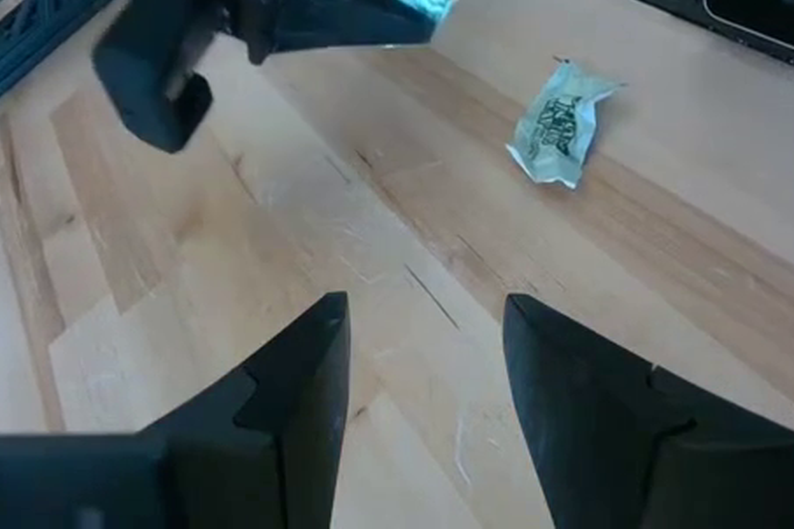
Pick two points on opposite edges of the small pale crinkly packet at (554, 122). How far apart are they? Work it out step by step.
True size ≈ 2.8 cm
Opposite edges: (528, 111), (591, 139)
Apparent size = √((591 − 528)² + (139 − 111)²) = 69 px
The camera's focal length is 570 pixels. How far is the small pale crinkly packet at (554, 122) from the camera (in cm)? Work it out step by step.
Depth = focal length × true size ÷ apparent size = 570 × 2.8 ÷ 69 = 23.1 cm
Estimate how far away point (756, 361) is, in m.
0.162
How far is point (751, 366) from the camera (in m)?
0.161
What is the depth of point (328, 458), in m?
0.083
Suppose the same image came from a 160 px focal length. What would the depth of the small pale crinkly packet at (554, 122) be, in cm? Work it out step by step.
Depth = focal length × true size ÷ apparent size = 160 × 2.8 ÷ 69 = 6.5 cm
